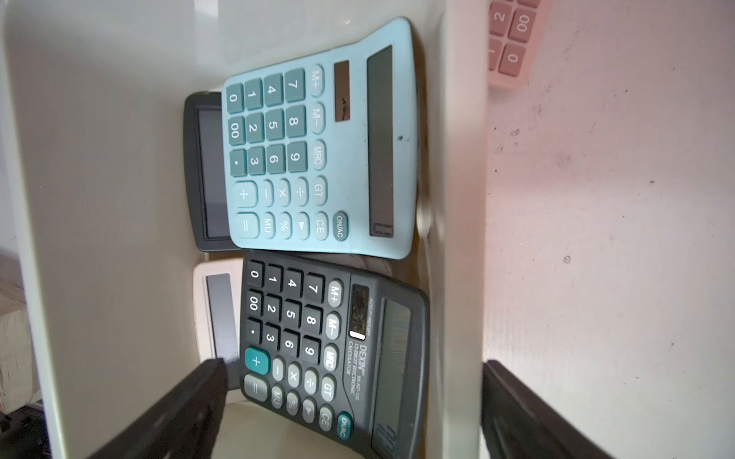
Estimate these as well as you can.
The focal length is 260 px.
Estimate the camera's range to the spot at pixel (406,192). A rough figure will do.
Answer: 14 cm or so.
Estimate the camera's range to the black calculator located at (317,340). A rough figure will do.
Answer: 18 cm or so.
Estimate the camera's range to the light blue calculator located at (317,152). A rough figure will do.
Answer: 16 cm or so.
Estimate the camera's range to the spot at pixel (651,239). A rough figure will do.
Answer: 19 cm or so.
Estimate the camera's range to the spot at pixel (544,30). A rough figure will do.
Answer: 19 cm or so.
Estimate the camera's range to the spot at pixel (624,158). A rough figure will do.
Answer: 19 cm or so.
